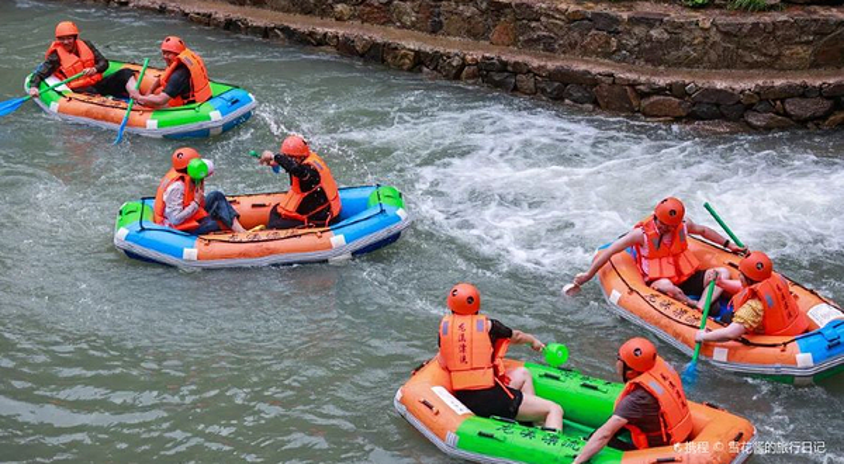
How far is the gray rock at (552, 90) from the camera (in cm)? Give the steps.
Endpoints: (536, 86), (563, 92)
Actual size ≈ 36.8 cm
Size in the image = √((563 − 536)² + (92 − 86)²) = 28 px
Focal length ≈ 1080 px
Distance = focal length × actual size ÷ size in the image = 1080 × 36.8 ÷ 28 = 1419.4 cm
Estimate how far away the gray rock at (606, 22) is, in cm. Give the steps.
Endpoints: (590, 17), (621, 24)
Actual size ≈ 40.7 cm
Size in the image = √((621 − 590)² + (24 − 17)²) = 32 px
Distance = focal length × actual size ÷ size in the image = 1080 × 40.7 ÷ 32 = 1373.6 cm
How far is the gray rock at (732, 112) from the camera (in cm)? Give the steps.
Endpoints: (720, 111), (745, 108)
Actual size ≈ 31.0 cm
Size in the image = √((745 − 720)² + (111 − 108)²) = 25 px
Distance = focal length × actual size ÷ size in the image = 1080 × 31.0 ÷ 25 = 1339.2 cm
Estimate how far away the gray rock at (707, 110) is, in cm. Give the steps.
Endpoints: (690, 112), (721, 114)
Actual size ≈ 39.0 cm
Size in the image = √((721 − 690)² + (114 − 112)²) = 31 px
Distance = focal length × actual size ÷ size in the image = 1080 × 39.0 ÷ 31 = 1358.7 cm
